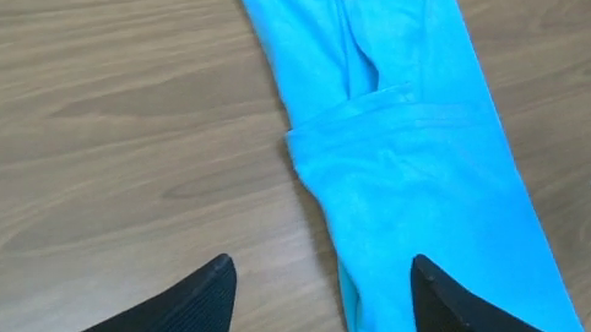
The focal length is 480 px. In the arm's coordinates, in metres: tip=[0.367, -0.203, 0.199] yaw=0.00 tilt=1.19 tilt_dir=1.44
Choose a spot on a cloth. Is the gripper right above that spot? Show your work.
Cloth: at (399, 147)
Where the gripper would land: (246, 311)
Offset right in the picture ≈ 0.102 m
Offset up in the picture ≈ 0.118 m
Picture right, in the arm's axes = (cos(yaw), sin(yaw)) = (cos(0.00), sin(0.00)) = (1.000, 0.000)
Picture up, in the arm's axes = (-sin(yaw), cos(yaw)) = (0.000, 1.000)
Move = offset right × picture right + offset up × picture up = 0.102 × (1.000, 0.000) + 0.118 × (0.000, 1.000) = (0.102, 0.118) m
Target = tip + move = (0.367, -0.203) + (0.102, 0.118) = (0.469, -0.085) m
Length of the move = √(0.102² + 0.118²) = 0.156 m
Lined up (within 0.02 m)? 0.156 ≥ 0.02, so no
